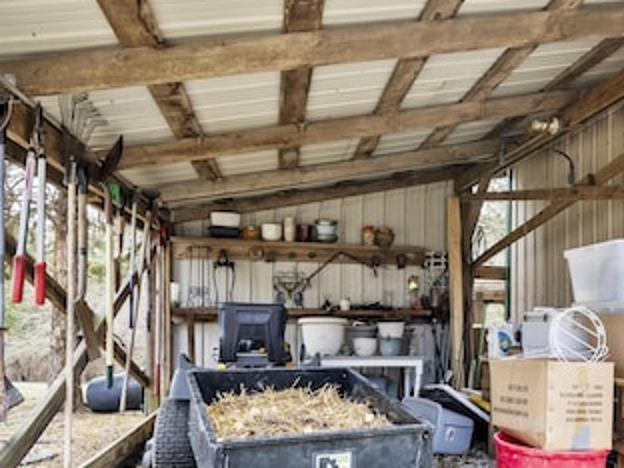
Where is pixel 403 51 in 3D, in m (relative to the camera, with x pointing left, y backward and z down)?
(-0.46, -2.71, -0.87)

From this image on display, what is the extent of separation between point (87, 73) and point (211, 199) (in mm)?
3415

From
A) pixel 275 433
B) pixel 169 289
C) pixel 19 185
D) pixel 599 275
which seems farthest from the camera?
pixel 19 185

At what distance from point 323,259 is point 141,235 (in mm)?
2021

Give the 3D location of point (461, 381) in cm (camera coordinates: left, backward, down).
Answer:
(-152, -520, 149)

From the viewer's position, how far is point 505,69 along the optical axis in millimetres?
3455

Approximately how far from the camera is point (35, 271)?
8.80ft

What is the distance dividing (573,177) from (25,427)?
14.3 ft

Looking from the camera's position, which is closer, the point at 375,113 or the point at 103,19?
the point at 103,19

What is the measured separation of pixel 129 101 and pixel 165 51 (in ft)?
2.63

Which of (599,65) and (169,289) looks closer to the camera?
(599,65)

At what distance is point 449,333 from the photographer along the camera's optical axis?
20.9 feet

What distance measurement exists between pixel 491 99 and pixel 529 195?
81 centimetres

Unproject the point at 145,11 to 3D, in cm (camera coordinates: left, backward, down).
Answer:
(59, -240, -83)

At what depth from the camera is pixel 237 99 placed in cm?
349

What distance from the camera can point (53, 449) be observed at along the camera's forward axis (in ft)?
15.0

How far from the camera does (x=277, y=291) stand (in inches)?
260

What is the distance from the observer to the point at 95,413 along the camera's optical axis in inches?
239

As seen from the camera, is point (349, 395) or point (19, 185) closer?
point (349, 395)

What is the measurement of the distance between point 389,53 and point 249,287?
14.0ft

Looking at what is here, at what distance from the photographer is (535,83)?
3957mm

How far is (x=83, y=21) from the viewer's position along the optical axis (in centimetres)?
246

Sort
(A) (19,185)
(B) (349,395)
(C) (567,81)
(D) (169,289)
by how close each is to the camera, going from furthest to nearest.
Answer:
(A) (19,185)
(D) (169,289)
(C) (567,81)
(B) (349,395)
